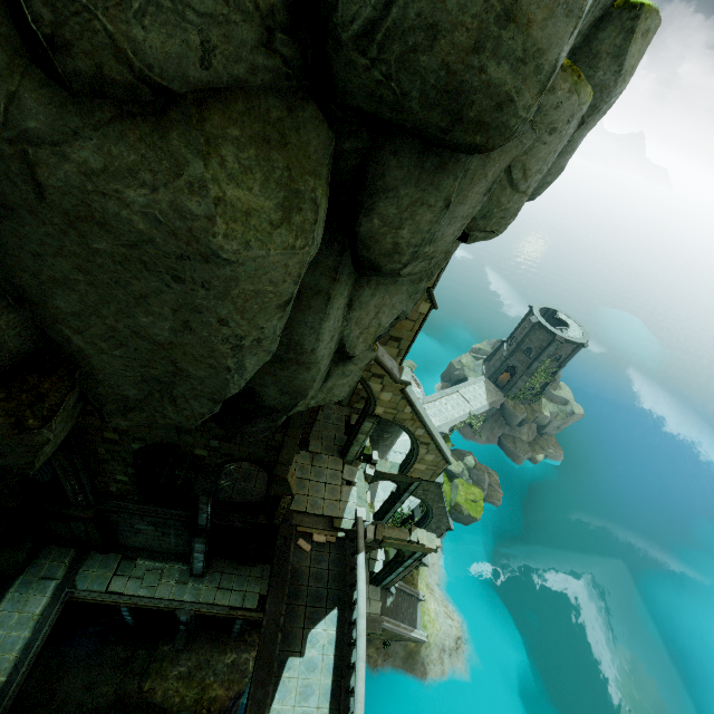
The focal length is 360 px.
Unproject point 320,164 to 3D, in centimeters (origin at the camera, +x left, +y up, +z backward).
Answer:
(36, 192, -357)

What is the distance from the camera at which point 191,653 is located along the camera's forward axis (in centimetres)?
2239

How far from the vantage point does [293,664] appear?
45.7 feet

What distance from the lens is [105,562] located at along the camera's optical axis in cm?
1995

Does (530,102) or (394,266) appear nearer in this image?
(530,102)

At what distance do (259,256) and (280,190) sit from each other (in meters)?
0.66

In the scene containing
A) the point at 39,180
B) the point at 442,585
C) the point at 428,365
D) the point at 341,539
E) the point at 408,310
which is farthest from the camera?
the point at 428,365

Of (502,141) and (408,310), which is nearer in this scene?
(502,141)

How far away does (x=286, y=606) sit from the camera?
15195 millimetres

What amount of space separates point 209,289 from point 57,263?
4.78 ft

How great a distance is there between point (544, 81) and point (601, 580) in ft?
187

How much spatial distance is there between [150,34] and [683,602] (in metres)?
60.4

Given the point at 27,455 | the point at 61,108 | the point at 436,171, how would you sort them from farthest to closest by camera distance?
the point at 27,455 > the point at 436,171 > the point at 61,108

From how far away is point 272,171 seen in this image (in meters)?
3.31

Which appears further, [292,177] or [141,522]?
[141,522]

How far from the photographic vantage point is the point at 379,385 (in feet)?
55.2

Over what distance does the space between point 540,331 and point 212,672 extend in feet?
134

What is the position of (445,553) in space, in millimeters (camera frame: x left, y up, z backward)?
(-8175, -18150, -32906)

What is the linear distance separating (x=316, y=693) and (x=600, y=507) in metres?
53.3

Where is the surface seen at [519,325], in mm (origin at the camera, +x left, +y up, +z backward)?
(-19779, 3874, -43500)

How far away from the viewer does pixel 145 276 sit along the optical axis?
3.70 meters

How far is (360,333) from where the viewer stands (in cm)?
738

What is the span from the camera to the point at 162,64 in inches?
99.2
